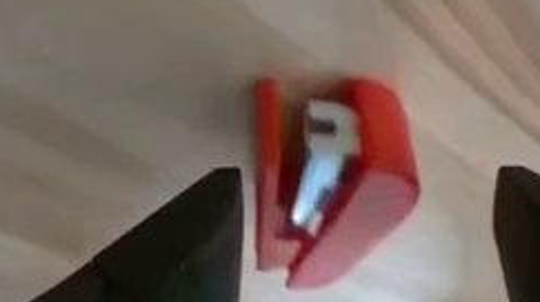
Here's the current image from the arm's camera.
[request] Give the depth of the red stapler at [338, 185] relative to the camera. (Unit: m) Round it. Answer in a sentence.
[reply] Looking through the camera, the red stapler at [338, 185] is about 0.11 m away.
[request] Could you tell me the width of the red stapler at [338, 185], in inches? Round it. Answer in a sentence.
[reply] The real-world width of the red stapler at [338, 185] is close to 1 in.
